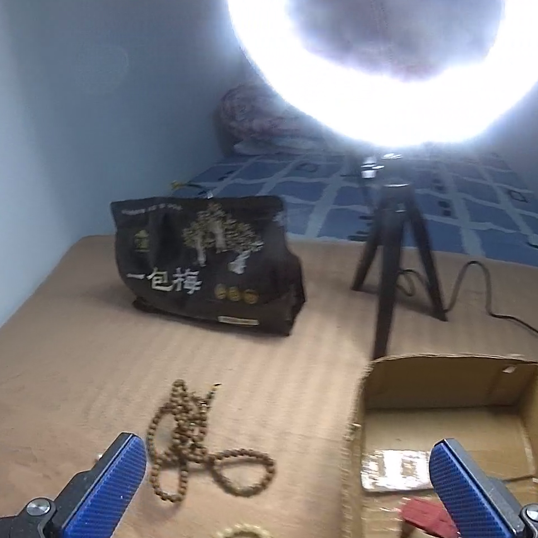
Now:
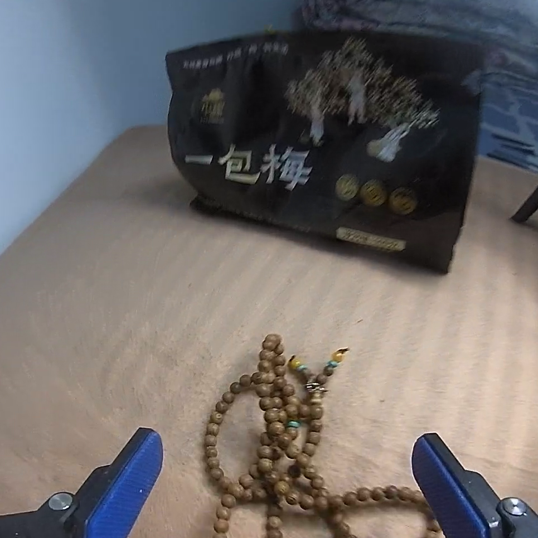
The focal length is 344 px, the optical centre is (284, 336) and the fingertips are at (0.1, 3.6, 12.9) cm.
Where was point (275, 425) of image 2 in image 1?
[182, 426]
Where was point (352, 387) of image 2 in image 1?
[223, 404]
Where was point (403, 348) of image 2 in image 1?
[254, 381]
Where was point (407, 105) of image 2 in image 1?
[246, 238]
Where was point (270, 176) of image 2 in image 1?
[178, 287]
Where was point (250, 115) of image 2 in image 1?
[164, 248]
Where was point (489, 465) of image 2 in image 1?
[304, 437]
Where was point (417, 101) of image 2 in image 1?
[252, 236]
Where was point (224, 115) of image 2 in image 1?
[149, 247]
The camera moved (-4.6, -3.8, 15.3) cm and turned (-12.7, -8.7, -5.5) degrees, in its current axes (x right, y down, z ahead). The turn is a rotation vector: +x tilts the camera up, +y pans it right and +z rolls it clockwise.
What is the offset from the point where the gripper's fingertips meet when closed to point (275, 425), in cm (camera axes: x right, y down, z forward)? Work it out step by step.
Same point in image 1: (182, 426)
Lens distortion: too large to triangulate
Depth ≈ 15.0 cm
Right of the camera = (x - centre x) · depth / focal length = (275 - 284) · 15.0 / 344 = -0.4 cm
Down from the camera = (y - centre y) · depth / focal length = (425 - 336) · 15.0 / 344 = 3.9 cm
From the fingertips = (right, down, depth) - fingertips = (-0.4, 3.9, 15.0) - (0.1, 3.6, 12.9) = (-0.5, 0.3, 2.1) cm
Is that point where the fingertips would close? no
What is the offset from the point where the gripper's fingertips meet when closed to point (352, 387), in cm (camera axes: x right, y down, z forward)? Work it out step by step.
Same point in image 1: (223, 404)
Lens distortion: small
Corrected for the turn = (223, 404) rotated by (12.7, 8.7, 5.5) degrees = (274, 323)
Parallax in x = 274 - 352 = -78 px
Pixels from centre = 274 - 284 = -10 px
Depth = (focal length · move right - pixels from centre · move ahead) / parallax = (344 · (-4.6) - (-10) · 15.3) / (-78) = (-1582.4 - (-153)) / (-78) = -1429.4 / (-78) = 18.3 cm
Right of the camera = (x - centre x) · depth / focal length = (352 - 284) · 18.3 / 344 = 3.6 cm
Down from the camera = (y - centre y) · depth / focal length = (387 - 336) · 18.3 / 344 = 2.7 cm
From the fingertips = (right, down, depth) - fingertips = (3.6, 2.7, 18.3) - (0.1, 3.6, 12.9) = (3.5, -0.9, 5.4) cm
Is that point where the fingertips would close? no
